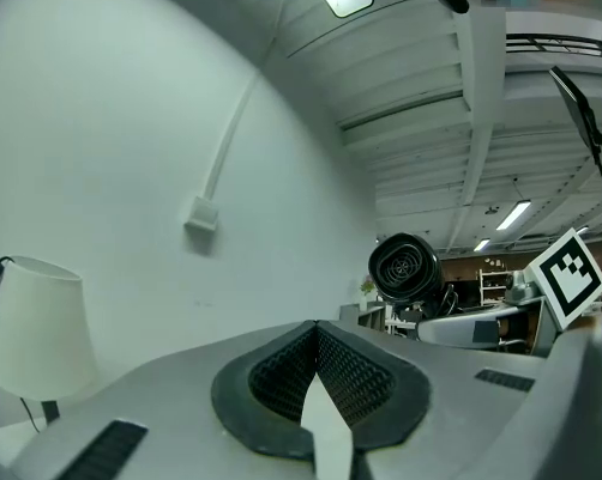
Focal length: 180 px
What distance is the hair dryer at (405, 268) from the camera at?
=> Approximately 0.15 m.
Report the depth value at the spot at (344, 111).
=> Approximately 1.34 m.
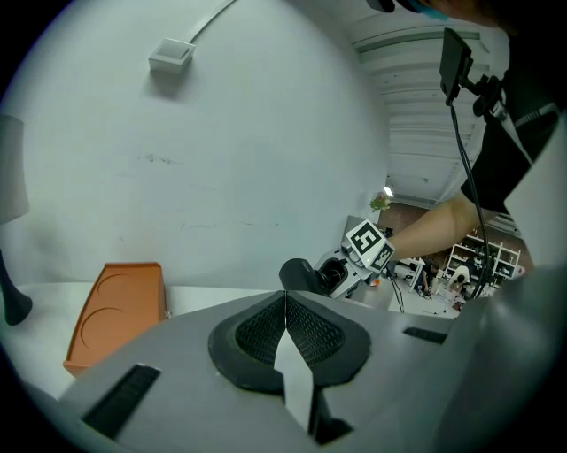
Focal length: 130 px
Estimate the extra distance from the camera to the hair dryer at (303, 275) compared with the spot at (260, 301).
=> Approximately 0.15 m.
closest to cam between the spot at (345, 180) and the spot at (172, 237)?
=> The spot at (172, 237).
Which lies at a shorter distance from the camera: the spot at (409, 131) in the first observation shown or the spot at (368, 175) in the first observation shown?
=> The spot at (409, 131) in the first observation shown.
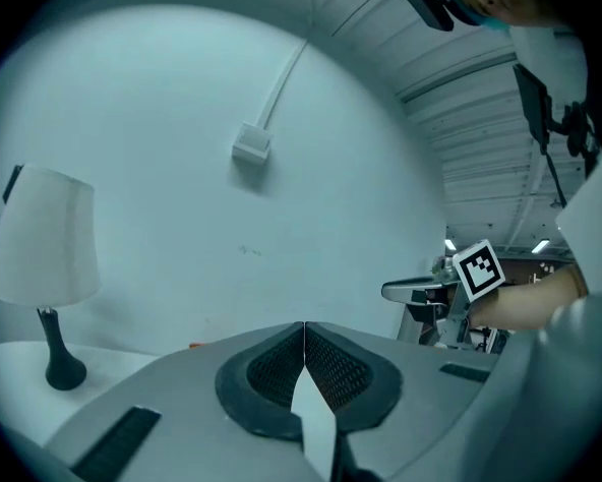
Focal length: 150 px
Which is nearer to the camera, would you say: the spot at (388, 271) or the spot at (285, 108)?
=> The spot at (285, 108).
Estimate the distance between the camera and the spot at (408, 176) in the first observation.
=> Approximately 2.09 m.
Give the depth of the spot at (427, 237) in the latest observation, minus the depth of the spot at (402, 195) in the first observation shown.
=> -1.59 m.
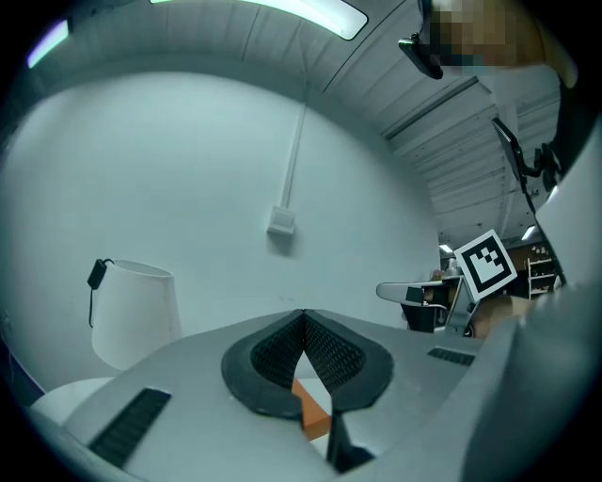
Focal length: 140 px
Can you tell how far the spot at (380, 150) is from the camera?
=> Approximately 1.03 m.
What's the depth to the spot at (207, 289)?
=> Approximately 0.38 m.
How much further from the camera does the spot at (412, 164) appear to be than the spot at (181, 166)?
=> Approximately 1.04 m.
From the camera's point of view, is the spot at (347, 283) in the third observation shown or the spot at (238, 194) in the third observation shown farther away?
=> The spot at (347, 283) in the third observation shown.
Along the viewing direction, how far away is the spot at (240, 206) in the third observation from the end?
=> Approximately 0.37 m.
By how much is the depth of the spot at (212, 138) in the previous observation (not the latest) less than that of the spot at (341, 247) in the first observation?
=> 0.96 m.
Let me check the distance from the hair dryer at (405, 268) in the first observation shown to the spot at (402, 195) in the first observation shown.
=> Approximately 2.95 m.
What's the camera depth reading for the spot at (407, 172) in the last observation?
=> Approximately 1.25 m.
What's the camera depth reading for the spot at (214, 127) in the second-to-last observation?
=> Approximately 0.33 m.
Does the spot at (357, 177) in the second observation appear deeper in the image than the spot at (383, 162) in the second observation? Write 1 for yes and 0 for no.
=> 0
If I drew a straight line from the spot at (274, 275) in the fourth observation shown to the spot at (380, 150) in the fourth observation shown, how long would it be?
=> Approximately 1.31 m.
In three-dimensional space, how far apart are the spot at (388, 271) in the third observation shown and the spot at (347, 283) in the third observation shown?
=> Approximately 0.29 m.
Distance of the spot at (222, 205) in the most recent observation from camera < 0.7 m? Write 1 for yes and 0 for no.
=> 1
